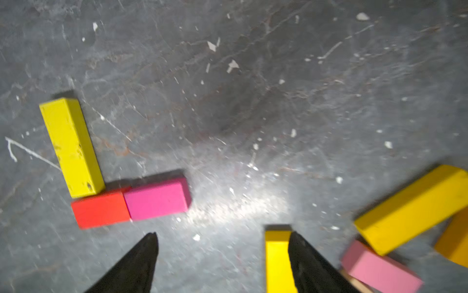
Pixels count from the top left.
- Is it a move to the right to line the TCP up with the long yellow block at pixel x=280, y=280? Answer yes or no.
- yes
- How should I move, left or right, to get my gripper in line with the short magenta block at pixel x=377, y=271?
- Horizontally, the short magenta block at pixel x=377, y=271 is offset from the gripper to the right.
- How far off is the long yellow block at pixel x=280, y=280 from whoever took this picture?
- The camera sees the long yellow block at pixel x=280, y=280 at a depth of 6.4 in.
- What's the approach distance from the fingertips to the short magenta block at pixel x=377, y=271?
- The short magenta block at pixel x=377, y=271 lies ahead of the gripper tips, along the gripper axis, by 1.1 in.
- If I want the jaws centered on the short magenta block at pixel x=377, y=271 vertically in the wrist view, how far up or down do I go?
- To bring the jaws onto the short magenta block at pixel x=377, y=271 vertically in the wrist view, the gripper should travel 3.1 in down.
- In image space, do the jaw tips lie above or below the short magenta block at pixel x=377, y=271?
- In the camera image, the jaw tips are above the short magenta block at pixel x=377, y=271.
